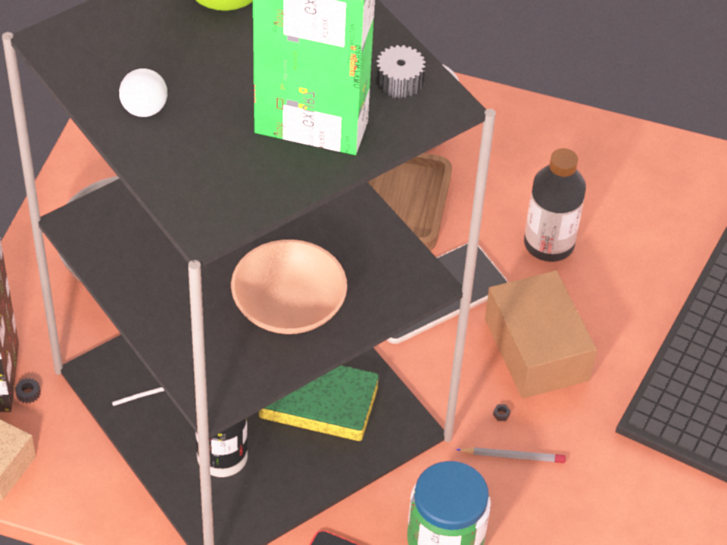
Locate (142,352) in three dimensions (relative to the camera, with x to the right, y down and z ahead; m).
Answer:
(-0.204, 0.074, 1.785)

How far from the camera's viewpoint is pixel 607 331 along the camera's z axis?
2.141m

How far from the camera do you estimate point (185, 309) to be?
1.817 metres

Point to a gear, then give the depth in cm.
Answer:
[25,386], 206.0 cm

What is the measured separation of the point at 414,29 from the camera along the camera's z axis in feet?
12.143

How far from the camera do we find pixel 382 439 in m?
2.033

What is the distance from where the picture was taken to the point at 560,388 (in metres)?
2.090

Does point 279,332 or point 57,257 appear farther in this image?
point 57,257

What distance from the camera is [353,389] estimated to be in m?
2.040

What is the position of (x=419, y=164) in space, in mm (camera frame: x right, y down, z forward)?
(66, -127, 2275)

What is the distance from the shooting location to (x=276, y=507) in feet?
6.488

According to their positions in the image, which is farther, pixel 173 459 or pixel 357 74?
pixel 173 459

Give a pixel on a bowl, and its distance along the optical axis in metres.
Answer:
(288, 286), 1.833 metres

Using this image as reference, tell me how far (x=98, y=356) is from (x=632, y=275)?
60.7 centimetres

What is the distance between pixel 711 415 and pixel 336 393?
40.1 centimetres

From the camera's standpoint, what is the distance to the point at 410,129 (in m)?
1.630

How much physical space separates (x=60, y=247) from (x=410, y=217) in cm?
50.8

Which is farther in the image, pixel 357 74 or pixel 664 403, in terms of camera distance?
pixel 664 403

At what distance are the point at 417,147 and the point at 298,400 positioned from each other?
489mm
